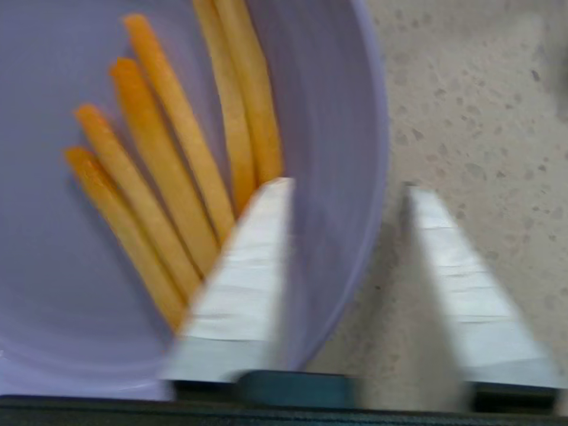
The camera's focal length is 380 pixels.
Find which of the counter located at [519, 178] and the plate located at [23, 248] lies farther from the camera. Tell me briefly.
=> The plate.
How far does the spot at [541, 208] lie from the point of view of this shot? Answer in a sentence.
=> I'd say 0.120 meters.
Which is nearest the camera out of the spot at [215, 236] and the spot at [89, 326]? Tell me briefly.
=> The spot at [215, 236], it seems.
